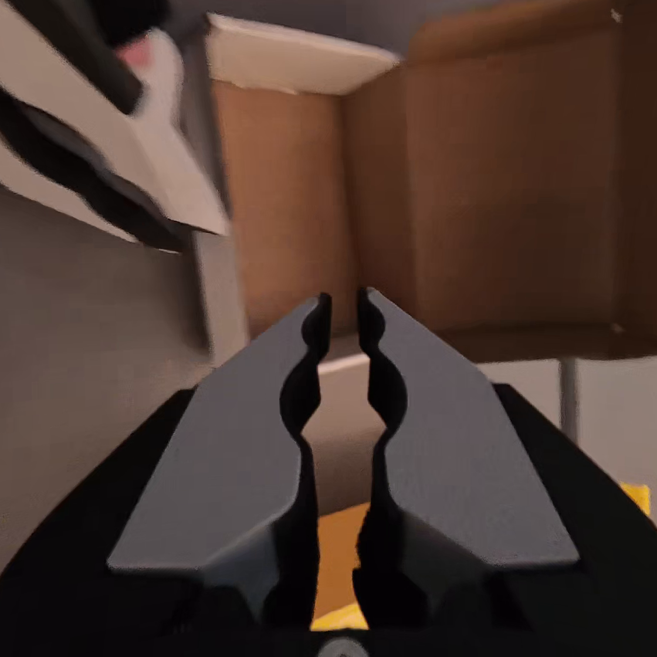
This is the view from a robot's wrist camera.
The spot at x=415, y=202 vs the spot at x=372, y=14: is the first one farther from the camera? no
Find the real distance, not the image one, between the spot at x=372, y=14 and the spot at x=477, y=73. 4.0 inches
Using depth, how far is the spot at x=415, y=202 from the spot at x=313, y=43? 3.5 inches
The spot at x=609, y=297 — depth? 8.8 inches
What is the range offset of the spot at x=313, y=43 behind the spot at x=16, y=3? 4.0 inches
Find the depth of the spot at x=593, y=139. 8.7 inches
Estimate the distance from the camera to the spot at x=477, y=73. 9.2 inches
